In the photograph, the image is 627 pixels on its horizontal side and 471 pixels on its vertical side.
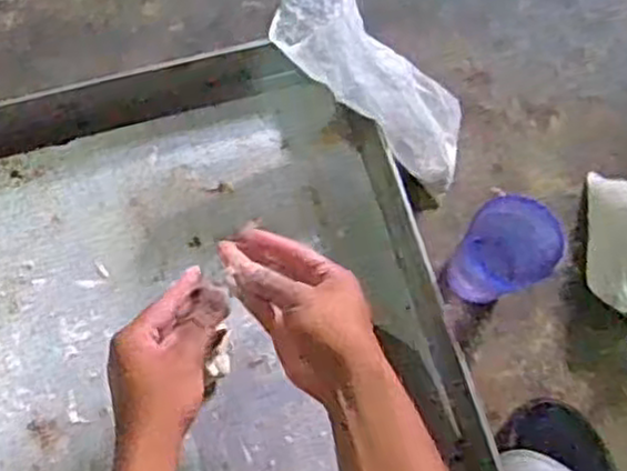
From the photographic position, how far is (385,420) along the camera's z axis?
1.676 ft

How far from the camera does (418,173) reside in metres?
0.76

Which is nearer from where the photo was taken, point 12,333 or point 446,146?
point 12,333

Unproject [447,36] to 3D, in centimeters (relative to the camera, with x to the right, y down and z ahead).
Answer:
(13.2, -19.9, 84.3)

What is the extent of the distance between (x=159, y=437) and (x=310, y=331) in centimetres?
12.4

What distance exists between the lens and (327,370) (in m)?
0.54

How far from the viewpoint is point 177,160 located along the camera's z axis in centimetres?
76.2

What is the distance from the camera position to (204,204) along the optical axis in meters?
0.75

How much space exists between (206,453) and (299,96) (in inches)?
13.95

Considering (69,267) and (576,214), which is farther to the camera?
(576,214)

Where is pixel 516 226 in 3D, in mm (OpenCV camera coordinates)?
(165, -7, 688)

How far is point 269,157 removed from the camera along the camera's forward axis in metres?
0.76

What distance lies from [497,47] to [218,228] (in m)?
0.34

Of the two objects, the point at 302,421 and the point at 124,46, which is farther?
the point at 124,46

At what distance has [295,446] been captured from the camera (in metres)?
0.69

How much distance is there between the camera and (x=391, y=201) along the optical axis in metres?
0.76

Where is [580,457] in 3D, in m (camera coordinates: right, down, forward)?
(0.223, 0.188, 0.696)

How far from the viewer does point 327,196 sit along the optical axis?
779 mm

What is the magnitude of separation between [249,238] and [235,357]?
15.2 centimetres

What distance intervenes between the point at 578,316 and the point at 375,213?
0.683 feet

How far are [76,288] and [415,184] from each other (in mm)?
333
